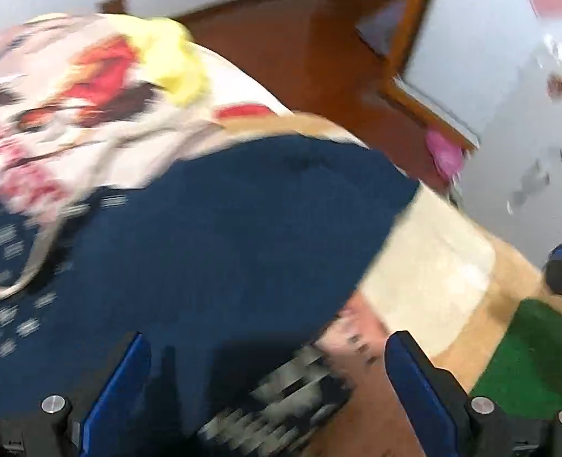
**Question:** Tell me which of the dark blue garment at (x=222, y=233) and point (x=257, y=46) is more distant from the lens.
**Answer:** Point (x=257, y=46).

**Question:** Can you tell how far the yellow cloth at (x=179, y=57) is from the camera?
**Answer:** 13.7 inches.

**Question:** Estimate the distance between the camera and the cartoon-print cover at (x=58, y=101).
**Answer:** 10.8 inches.

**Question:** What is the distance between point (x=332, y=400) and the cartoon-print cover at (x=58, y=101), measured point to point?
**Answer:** 14.0 inches.

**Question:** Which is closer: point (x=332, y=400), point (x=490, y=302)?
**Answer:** Point (x=332, y=400).

